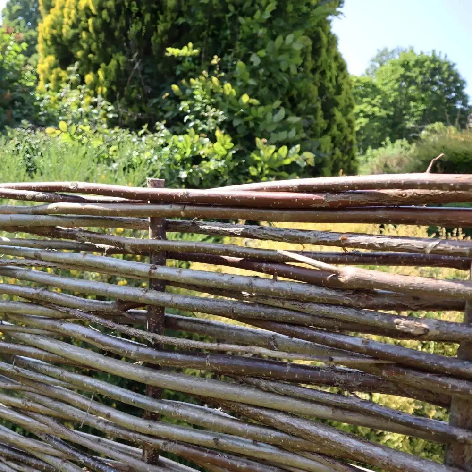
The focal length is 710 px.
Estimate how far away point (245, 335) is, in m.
1.121
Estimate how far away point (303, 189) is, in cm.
103.3
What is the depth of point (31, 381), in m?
1.330
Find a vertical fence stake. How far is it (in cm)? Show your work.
Position in the image: (154, 315)
Opposite edges: (152, 464), (156, 178)
Size in pixels = sqrt((156 - 152)**2 + (464 - 178)**2) = 286 px
True size ~ 47.0 cm
Depth = focal length * true size / size in pixels = 710 * 47.0 / 286 = 116.7 cm
